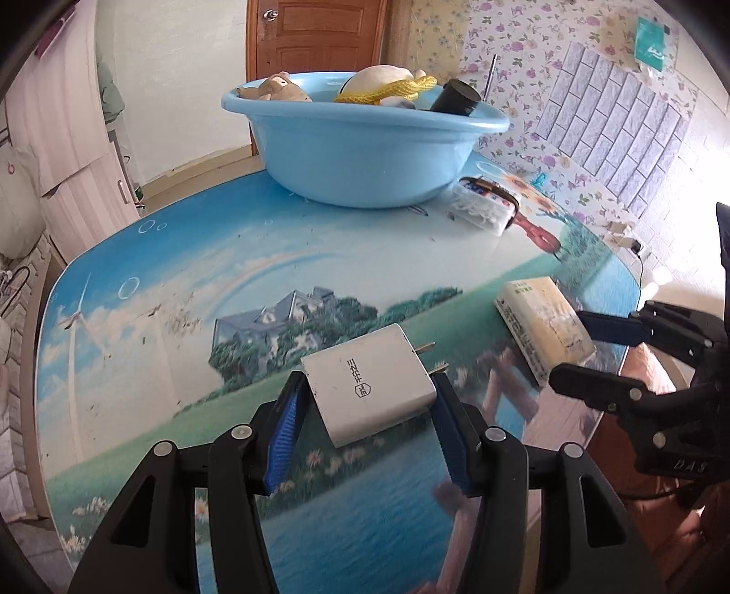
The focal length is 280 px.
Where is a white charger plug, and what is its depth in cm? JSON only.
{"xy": [370, 384], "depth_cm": 10.3}
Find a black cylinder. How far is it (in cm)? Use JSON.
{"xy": [456, 96], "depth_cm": 12.4}
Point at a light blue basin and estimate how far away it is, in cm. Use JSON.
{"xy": [365, 151], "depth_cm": 15.4}
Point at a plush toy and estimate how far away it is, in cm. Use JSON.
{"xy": [278, 89], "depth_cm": 15.7}
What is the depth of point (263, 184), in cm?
23.8
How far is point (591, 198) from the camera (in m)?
0.93
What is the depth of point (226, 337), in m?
0.14
